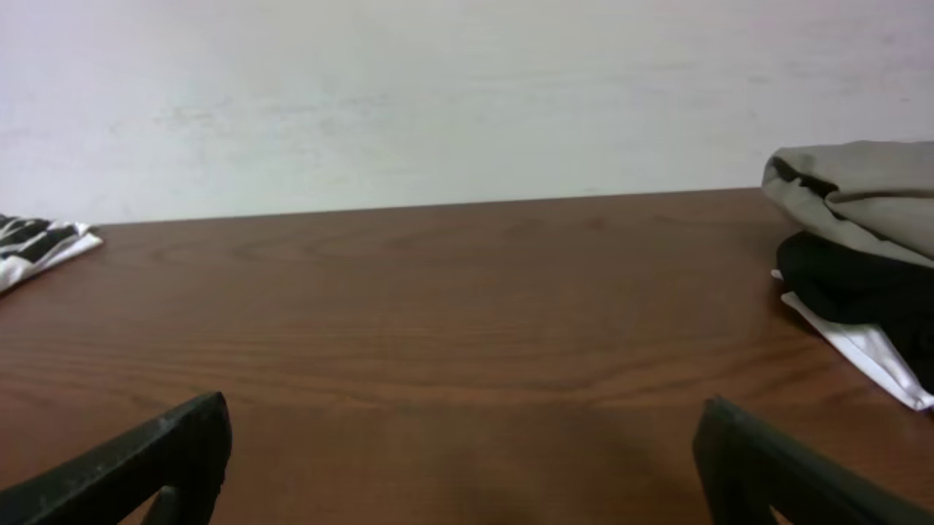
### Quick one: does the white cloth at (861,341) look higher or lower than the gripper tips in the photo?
higher

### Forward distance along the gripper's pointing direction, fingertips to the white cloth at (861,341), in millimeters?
189 mm

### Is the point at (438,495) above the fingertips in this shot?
no

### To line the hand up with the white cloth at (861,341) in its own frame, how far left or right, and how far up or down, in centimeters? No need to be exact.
26 cm right / 11 cm down

